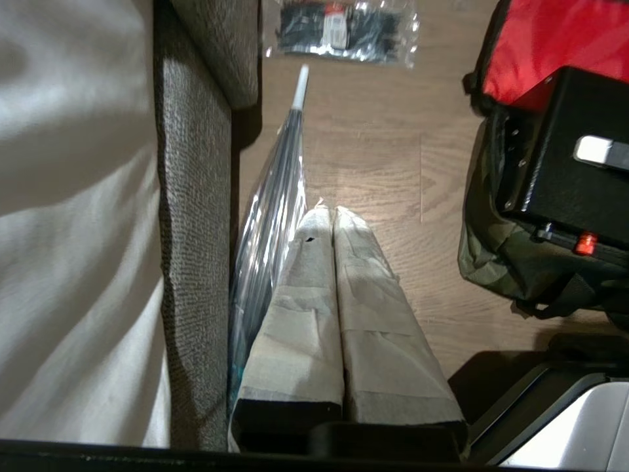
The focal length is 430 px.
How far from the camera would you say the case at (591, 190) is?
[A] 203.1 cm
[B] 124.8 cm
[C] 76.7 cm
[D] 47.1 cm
D
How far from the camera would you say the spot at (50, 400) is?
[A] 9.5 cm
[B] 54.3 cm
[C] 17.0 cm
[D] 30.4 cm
C
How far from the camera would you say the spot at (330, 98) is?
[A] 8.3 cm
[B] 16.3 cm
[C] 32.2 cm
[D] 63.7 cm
D
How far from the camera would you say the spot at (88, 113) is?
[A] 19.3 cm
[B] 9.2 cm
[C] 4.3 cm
A
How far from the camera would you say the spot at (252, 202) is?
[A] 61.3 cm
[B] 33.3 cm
A
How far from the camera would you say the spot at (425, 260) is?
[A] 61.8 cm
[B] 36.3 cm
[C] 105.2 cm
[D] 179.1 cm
A
